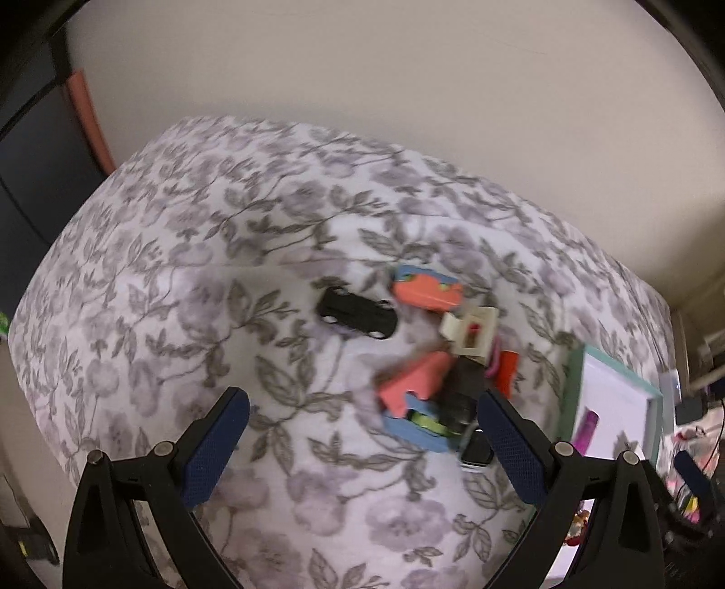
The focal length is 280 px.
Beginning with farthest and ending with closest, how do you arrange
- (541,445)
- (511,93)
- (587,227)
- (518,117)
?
(587,227) > (518,117) > (511,93) > (541,445)

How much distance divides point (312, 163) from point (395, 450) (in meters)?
0.393

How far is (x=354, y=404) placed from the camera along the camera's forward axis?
0.236 metres

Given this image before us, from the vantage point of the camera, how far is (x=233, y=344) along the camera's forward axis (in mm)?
250

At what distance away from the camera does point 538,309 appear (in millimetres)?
293

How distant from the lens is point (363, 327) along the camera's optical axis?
0.803 ft

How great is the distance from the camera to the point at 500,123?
32.0cm

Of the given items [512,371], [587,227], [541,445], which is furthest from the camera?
[587,227]

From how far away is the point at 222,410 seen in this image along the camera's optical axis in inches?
3.43

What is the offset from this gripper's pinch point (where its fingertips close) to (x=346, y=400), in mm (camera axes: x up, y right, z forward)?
(-44, -13, 107)

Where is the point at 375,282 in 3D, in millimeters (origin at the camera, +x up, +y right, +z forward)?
(30, 15, 290)

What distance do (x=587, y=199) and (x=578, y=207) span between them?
0.025 m

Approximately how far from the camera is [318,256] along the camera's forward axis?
302 millimetres

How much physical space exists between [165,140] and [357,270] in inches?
22.92

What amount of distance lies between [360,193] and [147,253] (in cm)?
30.5

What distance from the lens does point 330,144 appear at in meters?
0.406

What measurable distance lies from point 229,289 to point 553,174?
0.506 metres

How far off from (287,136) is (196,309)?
1.152 feet

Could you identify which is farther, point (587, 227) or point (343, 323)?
point (587, 227)

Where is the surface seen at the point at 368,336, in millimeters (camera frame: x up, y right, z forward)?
(-22, 6, 251)

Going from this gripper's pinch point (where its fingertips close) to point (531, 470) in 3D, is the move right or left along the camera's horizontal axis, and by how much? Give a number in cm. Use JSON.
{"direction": "right", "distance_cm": 5.2}

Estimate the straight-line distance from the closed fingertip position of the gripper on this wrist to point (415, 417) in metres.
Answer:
0.114

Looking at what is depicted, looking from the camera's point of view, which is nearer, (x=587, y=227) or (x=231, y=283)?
(x=231, y=283)

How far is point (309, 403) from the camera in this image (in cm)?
23.4

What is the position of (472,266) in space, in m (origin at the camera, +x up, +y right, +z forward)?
(0.054, 0.131, 0.309)

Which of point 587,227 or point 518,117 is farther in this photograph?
point 587,227

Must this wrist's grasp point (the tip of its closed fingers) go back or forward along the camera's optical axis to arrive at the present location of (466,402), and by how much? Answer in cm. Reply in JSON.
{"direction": "forward", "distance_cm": 5.8}
